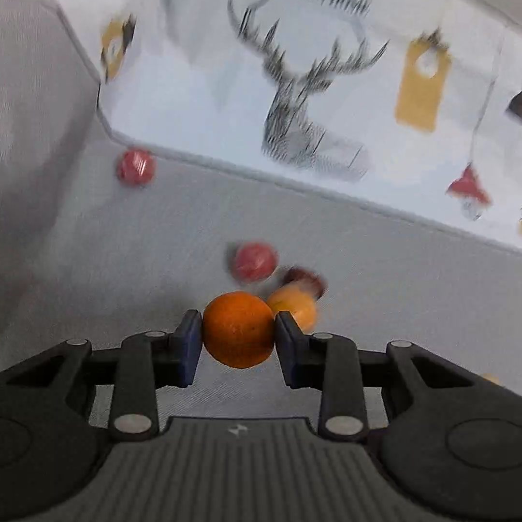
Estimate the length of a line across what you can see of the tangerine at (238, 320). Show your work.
Real size ~ 3.4 cm
Edge pixels: (238, 291), (238, 368)
Apparent size = 368 - 291 = 77 px
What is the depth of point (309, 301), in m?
0.244
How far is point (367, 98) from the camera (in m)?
0.384
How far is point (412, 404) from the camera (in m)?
0.063
